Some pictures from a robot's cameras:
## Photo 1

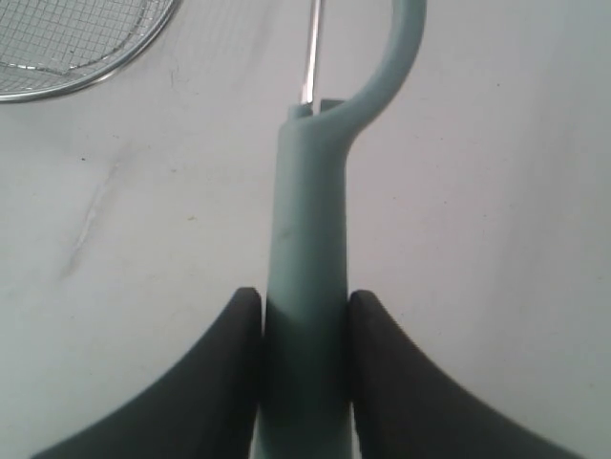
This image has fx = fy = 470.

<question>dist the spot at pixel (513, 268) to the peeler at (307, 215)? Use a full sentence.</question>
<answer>As the crow flies, the spot at pixel (513, 268) to the peeler at (307, 215) is 239mm.</answer>
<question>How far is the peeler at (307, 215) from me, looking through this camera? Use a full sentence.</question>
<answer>The depth of the peeler at (307, 215) is 112mm.</answer>
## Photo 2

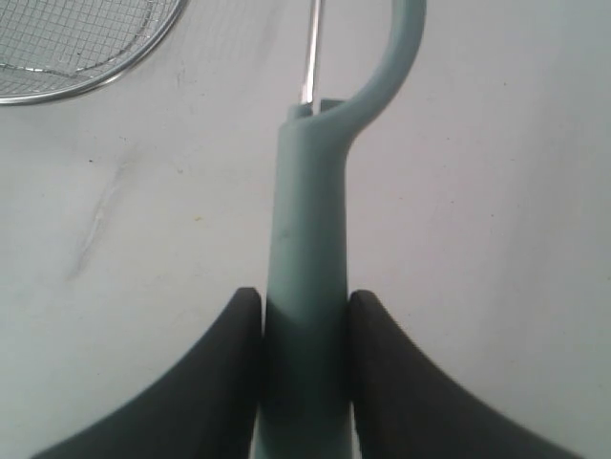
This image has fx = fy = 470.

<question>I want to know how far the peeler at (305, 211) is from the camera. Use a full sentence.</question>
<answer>The depth of the peeler at (305, 211) is 113mm.</answer>
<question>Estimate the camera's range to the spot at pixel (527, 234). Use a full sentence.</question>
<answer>The camera depth at the spot at pixel (527, 234) is 307mm.</answer>
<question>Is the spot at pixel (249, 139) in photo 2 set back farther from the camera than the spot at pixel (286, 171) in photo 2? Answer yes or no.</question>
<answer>Yes.</answer>
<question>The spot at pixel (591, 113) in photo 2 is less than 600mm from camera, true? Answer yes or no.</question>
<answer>Yes.</answer>
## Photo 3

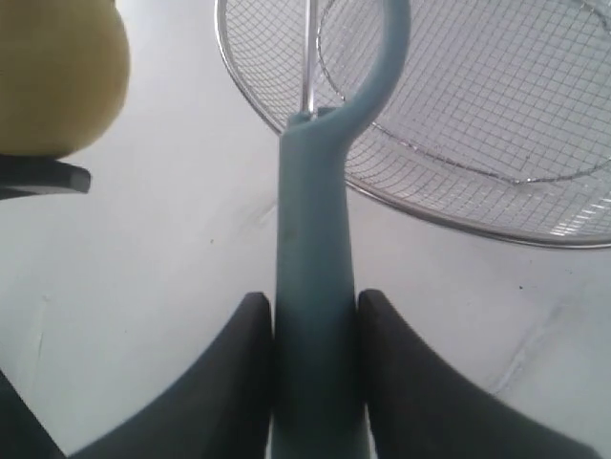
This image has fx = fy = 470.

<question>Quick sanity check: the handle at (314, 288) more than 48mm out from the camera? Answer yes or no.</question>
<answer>Yes.</answer>
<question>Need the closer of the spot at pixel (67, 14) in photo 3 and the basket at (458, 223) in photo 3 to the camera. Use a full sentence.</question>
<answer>Of the spot at pixel (67, 14) in photo 3 and the basket at (458, 223) in photo 3, the lower depth value goes to the spot at pixel (67, 14) in photo 3.</answer>
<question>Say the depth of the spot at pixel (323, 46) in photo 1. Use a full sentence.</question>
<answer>Relative to the camera, the spot at pixel (323, 46) in photo 1 sits at a depth of 330mm.</answer>
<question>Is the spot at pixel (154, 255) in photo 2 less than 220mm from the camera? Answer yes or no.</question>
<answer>No.</answer>
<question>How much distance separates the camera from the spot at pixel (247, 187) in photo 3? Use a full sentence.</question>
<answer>The distance from the camera to the spot at pixel (247, 187) in photo 3 is 340mm.</answer>
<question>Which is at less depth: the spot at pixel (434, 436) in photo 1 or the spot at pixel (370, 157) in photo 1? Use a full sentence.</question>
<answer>In the comparison between the spot at pixel (434, 436) in photo 1 and the spot at pixel (370, 157) in photo 1, the closer to the camera is the spot at pixel (434, 436) in photo 1.</answer>
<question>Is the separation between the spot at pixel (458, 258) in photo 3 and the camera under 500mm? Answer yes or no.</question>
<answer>Yes.</answer>
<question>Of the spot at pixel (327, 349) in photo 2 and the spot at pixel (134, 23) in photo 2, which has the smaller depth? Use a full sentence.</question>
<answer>Comparing the spot at pixel (327, 349) in photo 2 and the spot at pixel (134, 23) in photo 2, the smaller distance from the camera belongs to the spot at pixel (327, 349) in photo 2.</answer>
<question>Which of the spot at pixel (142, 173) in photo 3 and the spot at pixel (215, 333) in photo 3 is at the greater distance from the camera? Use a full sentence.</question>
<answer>Of the spot at pixel (142, 173) in photo 3 and the spot at pixel (215, 333) in photo 3, the camera is farther from the spot at pixel (142, 173) in photo 3.</answer>
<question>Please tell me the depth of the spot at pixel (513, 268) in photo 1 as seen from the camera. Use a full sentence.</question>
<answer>From the lens, the spot at pixel (513, 268) in photo 1 is about 306mm away.</answer>
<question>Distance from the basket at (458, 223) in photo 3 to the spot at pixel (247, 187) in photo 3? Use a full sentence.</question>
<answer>The spot at pixel (247, 187) in photo 3 and the basket at (458, 223) in photo 3 are 168mm apart.</answer>
